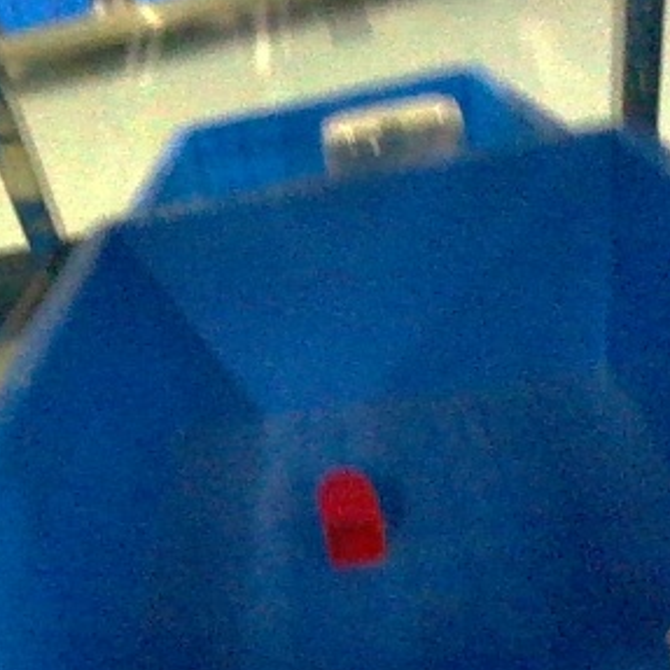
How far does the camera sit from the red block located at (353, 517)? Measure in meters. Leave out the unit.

0.522

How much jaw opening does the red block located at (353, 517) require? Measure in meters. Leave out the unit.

0.032

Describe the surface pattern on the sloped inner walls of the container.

plain, no visible pattern

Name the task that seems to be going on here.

picking an object from a bin

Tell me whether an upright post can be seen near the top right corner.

yes

